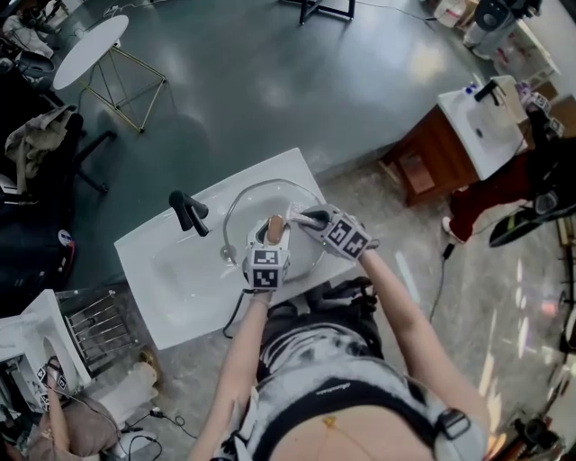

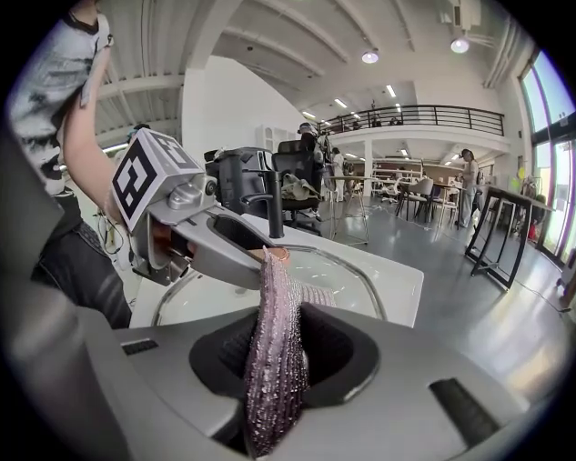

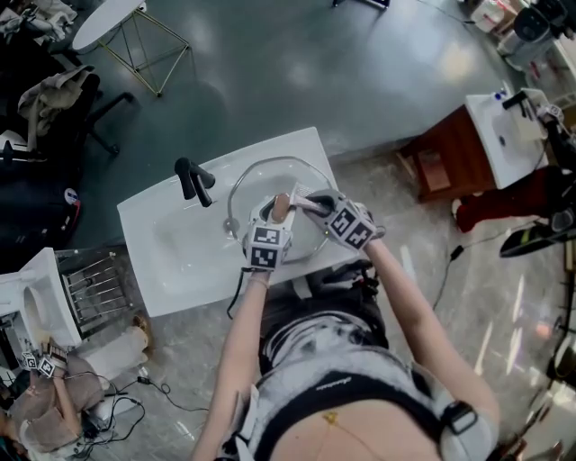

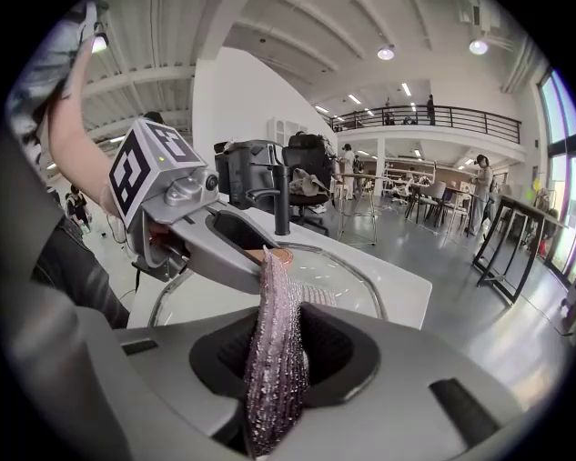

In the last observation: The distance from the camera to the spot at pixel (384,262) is 0.22 metres.
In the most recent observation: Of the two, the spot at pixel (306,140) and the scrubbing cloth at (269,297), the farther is the spot at pixel (306,140).
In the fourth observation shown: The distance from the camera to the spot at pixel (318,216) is 1.79 metres.
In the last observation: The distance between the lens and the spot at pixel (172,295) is 0.17 metres.
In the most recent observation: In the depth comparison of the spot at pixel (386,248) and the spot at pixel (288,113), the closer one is the spot at pixel (386,248).
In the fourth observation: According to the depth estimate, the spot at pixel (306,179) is 1.40 metres from the camera.
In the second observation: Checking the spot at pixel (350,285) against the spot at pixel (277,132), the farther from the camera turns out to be the spot at pixel (277,132).
